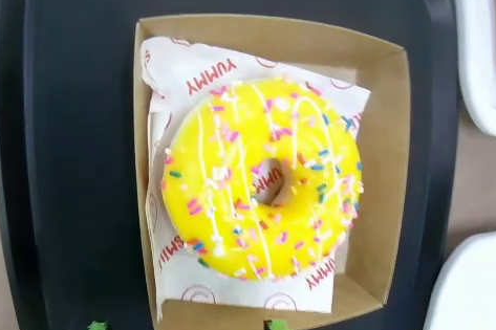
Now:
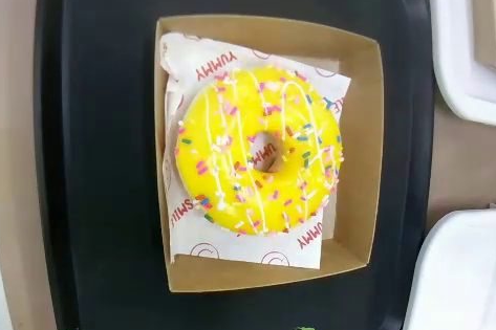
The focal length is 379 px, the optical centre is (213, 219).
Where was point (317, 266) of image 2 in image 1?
[328, 309]
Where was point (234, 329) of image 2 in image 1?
out of view
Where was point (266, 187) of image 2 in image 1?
[273, 227]
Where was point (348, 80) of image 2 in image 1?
[367, 92]
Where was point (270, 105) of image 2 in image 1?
[278, 128]
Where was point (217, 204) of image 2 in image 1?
[213, 250]
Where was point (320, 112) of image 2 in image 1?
[338, 135]
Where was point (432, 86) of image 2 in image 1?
[456, 98]
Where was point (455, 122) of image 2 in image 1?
[477, 137]
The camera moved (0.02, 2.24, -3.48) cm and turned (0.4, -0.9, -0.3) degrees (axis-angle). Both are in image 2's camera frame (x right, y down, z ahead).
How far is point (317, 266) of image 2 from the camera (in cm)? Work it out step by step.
Same point in image 1: (328, 309)
Lens distortion: too large to triangulate
Depth ≈ 22.8 cm
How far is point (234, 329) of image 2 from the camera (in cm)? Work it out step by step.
Same point in image 1: out of view, so can't triangulate
Depth ≈ 25.6 cm
